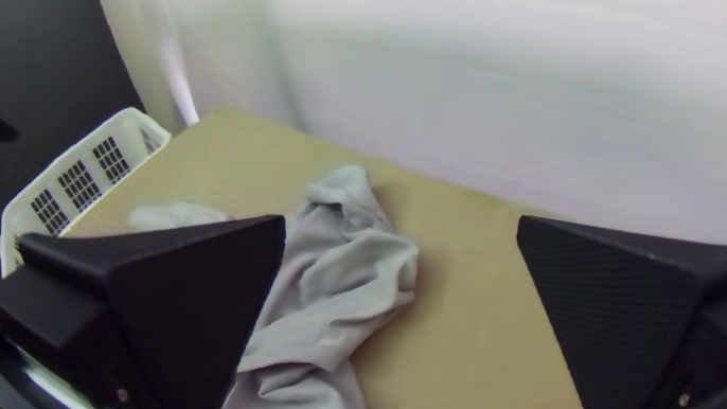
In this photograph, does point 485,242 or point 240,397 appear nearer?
point 240,397

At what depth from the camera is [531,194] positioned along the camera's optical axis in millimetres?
486

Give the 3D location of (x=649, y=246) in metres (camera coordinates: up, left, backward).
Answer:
(-0.011, -0.051, -0.052)

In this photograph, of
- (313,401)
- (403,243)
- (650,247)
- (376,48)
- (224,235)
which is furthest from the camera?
(376,48)

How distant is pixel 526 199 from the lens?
0.498 meters

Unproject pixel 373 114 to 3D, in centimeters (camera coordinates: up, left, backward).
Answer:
(14.7, -1.6, -58.9)

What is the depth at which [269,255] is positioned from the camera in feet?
0.319

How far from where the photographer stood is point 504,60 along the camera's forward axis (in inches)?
15.00

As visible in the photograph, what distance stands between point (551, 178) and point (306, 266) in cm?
33.3

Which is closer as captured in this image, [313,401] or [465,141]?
[313,401]

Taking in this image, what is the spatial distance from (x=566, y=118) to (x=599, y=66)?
8.1 centimetres

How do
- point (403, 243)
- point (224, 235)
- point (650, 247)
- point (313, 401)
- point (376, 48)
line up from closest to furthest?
point (650, 247) → point (224, 235) → point (313, 401) → point (403, 243) → point (376, 48)

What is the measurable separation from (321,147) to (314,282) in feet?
0.800

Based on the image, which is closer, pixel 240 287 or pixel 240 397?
pixel 240 287

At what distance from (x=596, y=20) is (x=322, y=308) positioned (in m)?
0.406

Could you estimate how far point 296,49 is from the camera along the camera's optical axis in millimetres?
597

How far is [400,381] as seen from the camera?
0.294 metres

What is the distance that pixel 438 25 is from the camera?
1.329 ft

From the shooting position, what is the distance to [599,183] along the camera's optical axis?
400mm

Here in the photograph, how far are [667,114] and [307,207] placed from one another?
1.416 feet

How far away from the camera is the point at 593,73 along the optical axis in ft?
1.047

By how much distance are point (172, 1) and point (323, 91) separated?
53.1 centimetres

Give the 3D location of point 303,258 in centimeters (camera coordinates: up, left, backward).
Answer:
(-6.0, 6.6, -39.8)
